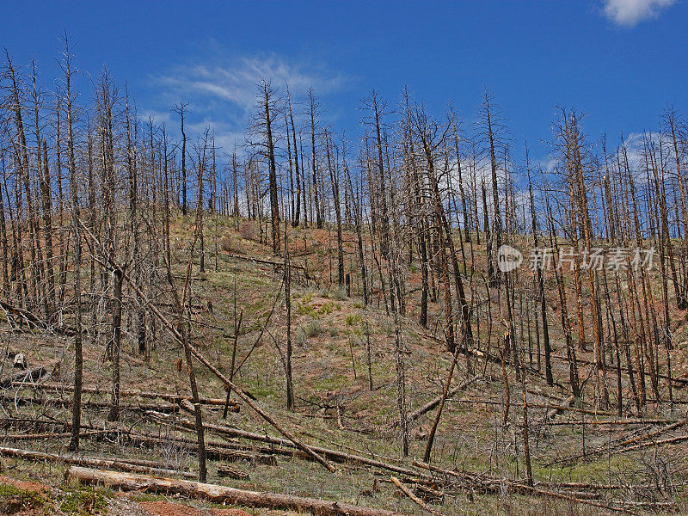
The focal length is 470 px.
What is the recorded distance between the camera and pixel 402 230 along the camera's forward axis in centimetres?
1222

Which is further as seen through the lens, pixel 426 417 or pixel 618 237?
pixel 618 237

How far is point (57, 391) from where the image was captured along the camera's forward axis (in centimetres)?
1049

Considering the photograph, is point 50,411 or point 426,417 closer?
point 50,411

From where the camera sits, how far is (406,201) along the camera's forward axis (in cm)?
1275

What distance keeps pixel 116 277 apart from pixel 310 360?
11.2m

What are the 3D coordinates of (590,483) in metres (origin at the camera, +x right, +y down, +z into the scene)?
(5.30, 4.85, 10.20)

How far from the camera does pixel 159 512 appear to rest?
5.27 meters

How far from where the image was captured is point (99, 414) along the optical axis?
1185 centimetres

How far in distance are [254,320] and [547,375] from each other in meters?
14.6

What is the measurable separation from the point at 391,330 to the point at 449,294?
9.47 metres

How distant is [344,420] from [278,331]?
264 inches

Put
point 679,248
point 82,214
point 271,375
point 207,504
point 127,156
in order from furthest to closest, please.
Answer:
point 679,248 → point 271,375 → point 127,156 → point 82,214 → point 207,504

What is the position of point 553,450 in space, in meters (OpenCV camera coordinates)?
(6.23, 5.72, 14.13)

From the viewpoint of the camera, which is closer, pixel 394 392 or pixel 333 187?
pixel 394 392

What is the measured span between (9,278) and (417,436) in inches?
840

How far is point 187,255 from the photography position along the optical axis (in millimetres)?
32344

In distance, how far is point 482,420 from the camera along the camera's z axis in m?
16.9

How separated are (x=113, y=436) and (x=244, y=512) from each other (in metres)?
5.70

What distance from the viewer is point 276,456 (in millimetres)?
11383

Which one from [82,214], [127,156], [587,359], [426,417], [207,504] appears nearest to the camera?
[207,504]

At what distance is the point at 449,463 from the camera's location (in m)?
12.6

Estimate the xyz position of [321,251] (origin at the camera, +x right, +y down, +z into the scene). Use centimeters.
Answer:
(-189, -53, 3938)
